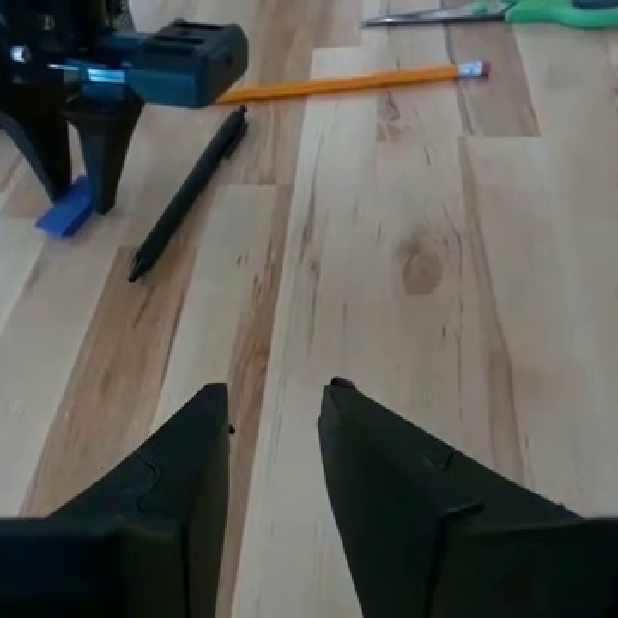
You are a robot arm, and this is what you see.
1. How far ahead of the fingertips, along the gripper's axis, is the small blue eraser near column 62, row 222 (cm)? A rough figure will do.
Measured along the approach axis, the fingertips are short of the small blue eraser near column 62, row 222 by 20 centimeters.
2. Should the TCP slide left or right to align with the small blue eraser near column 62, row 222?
Measured against the claw, the small blue eraser near column 62, row 222 lies left.
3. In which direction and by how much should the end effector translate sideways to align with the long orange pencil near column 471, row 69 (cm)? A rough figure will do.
The lateral offset of the long orange pencil near column 471, row 69 from the gripper fingertips is 13 centimeters to the right.
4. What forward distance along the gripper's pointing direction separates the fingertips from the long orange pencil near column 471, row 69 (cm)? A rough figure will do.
Only counting the approach direction, the long orange pencil near column 471, row 69 is forward of the fingertip plane by 27 centimeters.
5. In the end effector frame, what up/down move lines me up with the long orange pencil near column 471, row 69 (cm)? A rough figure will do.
To line the gripper up with the long orange pencil near column 471, row 69 in its own frame, it must move 8 centimeters up.
